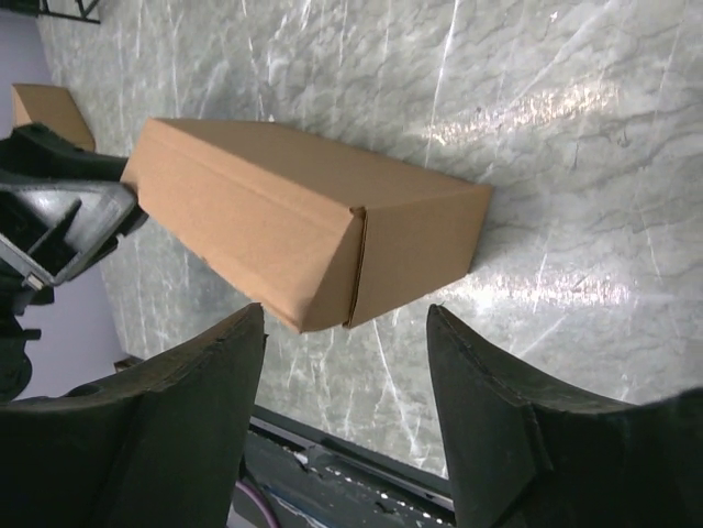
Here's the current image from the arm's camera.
The picture puts the box seen at column 325, row 230 at a depth of 0.15 meters.
